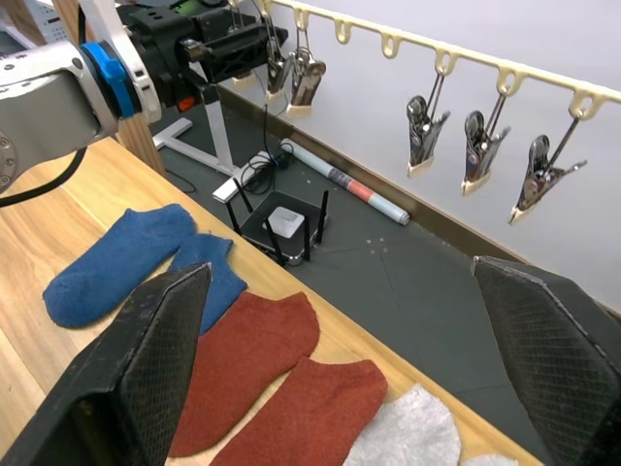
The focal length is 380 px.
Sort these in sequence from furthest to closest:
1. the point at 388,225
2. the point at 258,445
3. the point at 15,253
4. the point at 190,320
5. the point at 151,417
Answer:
the point at 388,225 → the point at 15,253 → the point at 258,445 → the point at 190,320 → the point at 151,417

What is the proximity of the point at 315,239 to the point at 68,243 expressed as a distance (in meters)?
0.793

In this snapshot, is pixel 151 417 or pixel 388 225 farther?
pixel 388 225

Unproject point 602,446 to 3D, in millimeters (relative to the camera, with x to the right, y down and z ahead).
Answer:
(48, 36, 62)

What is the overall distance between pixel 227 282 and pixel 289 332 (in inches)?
3.42

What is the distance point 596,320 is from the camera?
0.217 feet

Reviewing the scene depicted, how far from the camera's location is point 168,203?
0.486 meters

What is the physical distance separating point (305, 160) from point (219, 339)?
112.9 centimetres

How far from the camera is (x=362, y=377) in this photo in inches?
13.04

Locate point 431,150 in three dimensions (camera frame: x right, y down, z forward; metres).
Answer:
(0.079, -0.051, 0.249)

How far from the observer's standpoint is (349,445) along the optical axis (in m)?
0.297

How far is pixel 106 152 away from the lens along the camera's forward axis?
1.823 ft

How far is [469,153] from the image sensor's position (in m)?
0.232

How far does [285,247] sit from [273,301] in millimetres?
749

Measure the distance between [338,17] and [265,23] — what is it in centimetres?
6.7

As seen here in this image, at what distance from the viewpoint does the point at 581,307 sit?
0.069 metres

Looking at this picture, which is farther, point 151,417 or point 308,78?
point 308,78

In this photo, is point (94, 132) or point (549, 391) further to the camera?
point (94, 132)

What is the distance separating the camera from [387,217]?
1272 mm

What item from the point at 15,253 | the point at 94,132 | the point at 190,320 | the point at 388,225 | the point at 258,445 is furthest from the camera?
the point at 388,225

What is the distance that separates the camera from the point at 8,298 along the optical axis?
1.303 ft

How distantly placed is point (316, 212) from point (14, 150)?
1.029 m

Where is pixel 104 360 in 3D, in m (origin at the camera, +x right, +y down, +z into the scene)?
(-0.034, 0.022, 0.061)
